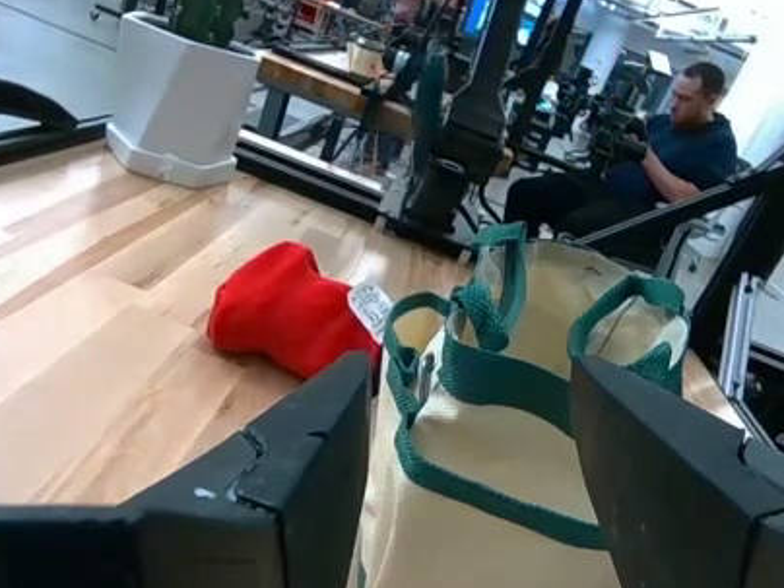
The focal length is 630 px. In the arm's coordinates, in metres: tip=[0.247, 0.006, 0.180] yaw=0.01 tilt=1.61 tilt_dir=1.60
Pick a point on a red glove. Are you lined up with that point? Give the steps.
Red glove: at (284, 317)
Spot straight below the gripper: below the picture
Error right in the picture ≈ -0.055 m
Error up in the picture ≈ 0.273 m
Picture right, in the arm's axes = (cos(yaw), sin(yaw)) = (cos(0.01), sin(0.01)) = (1.000, 0.010)
Picture up, in the arm's axes = (-sin(yaw), cos(yaw)) = (-0.010, 1.000)
Move = error right * picture right + error up * picture up = -0.055 * (1.000, 0.010) + 0.273 * (-0.010, 1.000) = (-0.058, 0.272) m
New position = tip + move = (0.247, 0.006) + (-0.058, 0.272) = (0.189, 0.278) m
Length of the move = sqrt((-0.058)^2 + 0.272^2) = 0.278 m
Lined up (within 0.02 m)? 0.278 >= 0.02, so no
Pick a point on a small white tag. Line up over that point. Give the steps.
Small white tag: at (369, 303)
Spot straight below the gripper: below the picture
Error right in the picture ≈ -0.008 m
Error up in the picture ≈ 0.269 m
Picture right, in the arm's axes = (cos(yaw), sin(yaw)) = (cos(0.01), sin(0.01)) = (1.000, 0.010)
Picture up, in the arm's axes = (-sin(yaw), cos(yaw)) = (-0.010, 1.000)
Move = error right * picture right + error up * picture up = -0.008 * (1.000, 0.010) + 0.269 * (-0.010, 1.000) = (-0.011, 0.269) m
New position = tip + move = (0.247, 0.006) + (-0.011, 0.269) = (0.236, 0.275) m
Length of the move = sqrt((-0.011)^2 + 0.269^2) = 0.269 m
Lined up before the move (within 0.02 m)? 0.269 >= 0.02, so no
